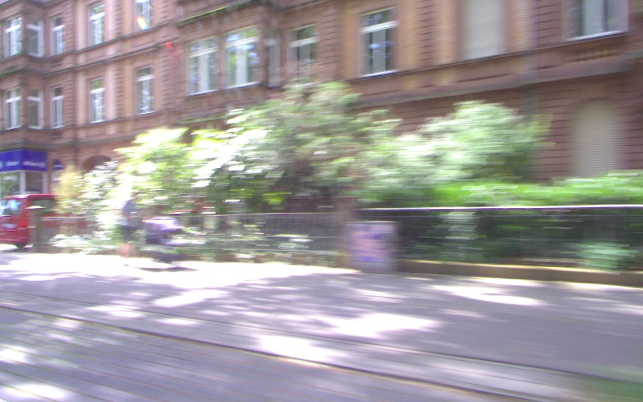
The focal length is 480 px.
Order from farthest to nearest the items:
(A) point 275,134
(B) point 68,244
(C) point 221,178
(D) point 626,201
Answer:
(B) point 68,244
(C) point 221,178
(A) point 275,134
(D) point 626,201

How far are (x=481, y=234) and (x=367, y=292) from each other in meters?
2.88

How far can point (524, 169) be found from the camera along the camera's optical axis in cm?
1157

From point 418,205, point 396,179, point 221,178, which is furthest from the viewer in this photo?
point 221,178

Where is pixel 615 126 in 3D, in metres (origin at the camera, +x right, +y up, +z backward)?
(7.82, 1.89, -13.51)

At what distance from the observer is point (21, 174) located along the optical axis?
26332mm

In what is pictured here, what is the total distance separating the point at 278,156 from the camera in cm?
1184

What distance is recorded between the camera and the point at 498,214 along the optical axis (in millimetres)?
9455

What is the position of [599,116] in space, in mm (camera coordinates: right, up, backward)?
(7501, 2181, -13710)

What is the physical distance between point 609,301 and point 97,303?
7558mm

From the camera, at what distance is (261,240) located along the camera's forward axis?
1339cm

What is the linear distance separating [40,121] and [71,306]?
24.6 meters

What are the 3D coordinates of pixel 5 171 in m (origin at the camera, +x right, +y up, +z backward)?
(-17.11, 1.52, -25.25)

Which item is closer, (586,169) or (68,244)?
(586,169)

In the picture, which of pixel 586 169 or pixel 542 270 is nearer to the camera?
pixel 542 270

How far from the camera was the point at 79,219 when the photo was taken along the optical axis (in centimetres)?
1504

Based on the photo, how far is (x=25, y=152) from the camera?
24353 millimetres

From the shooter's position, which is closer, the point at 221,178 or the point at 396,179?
the point at 396,179

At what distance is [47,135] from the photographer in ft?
84.1

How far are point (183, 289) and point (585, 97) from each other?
11685mm

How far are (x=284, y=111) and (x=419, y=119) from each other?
5.80 meters

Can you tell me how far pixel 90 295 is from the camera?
25.8 feet

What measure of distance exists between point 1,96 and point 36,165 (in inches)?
178
